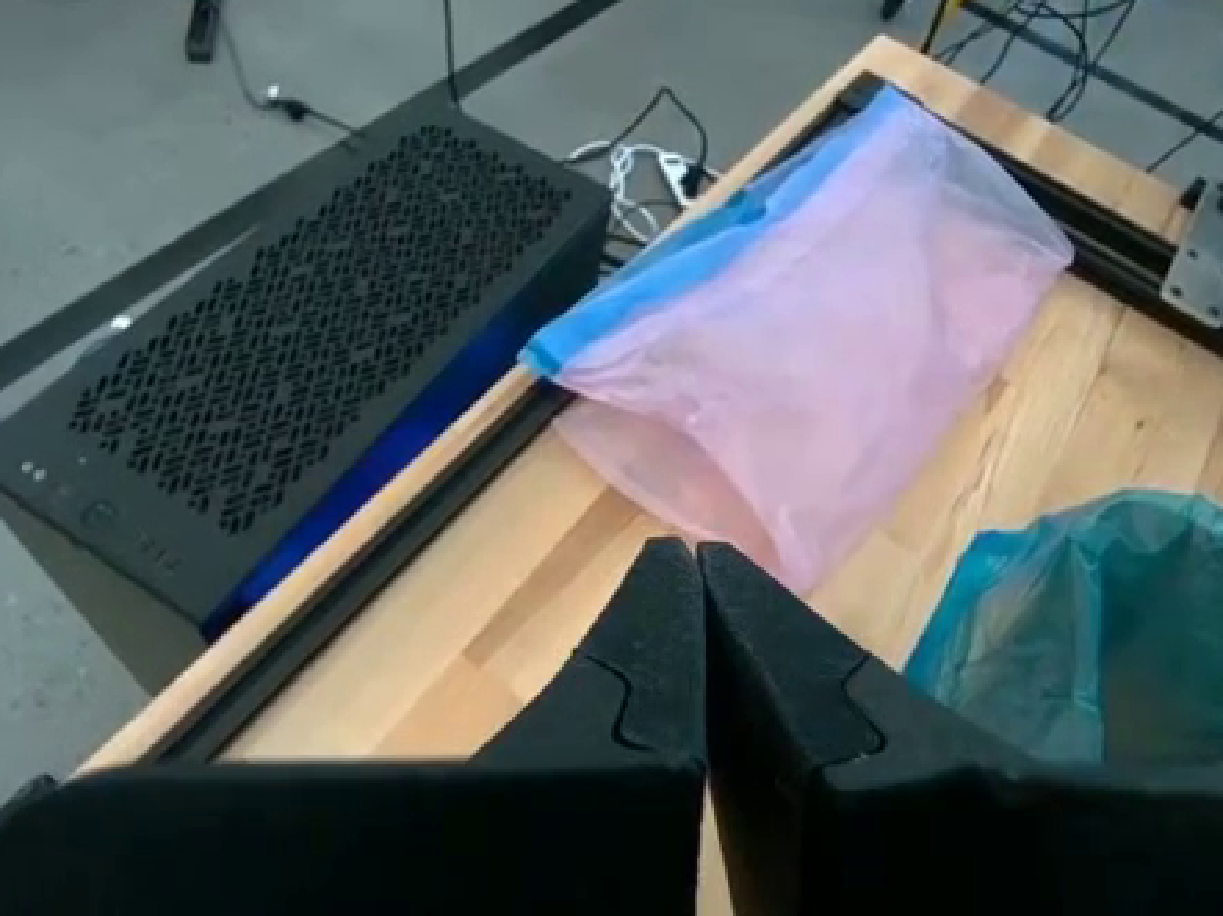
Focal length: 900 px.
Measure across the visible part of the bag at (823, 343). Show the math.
Physical size ~ 22.4 cm
Endpoints: (699, 219), (930, 450)
Apparent size = sqrt((930 - 699)**2 + (450 - 219)**2) = 327 px
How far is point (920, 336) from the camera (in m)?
0.579
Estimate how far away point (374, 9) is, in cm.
210.2
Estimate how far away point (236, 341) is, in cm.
77.9
